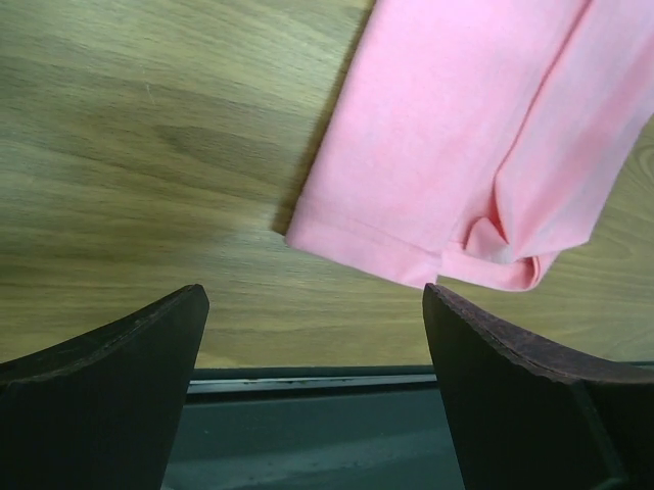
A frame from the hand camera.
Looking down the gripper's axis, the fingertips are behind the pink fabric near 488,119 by 4.4 inches.
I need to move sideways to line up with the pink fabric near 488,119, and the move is 3.7 inches to the right.
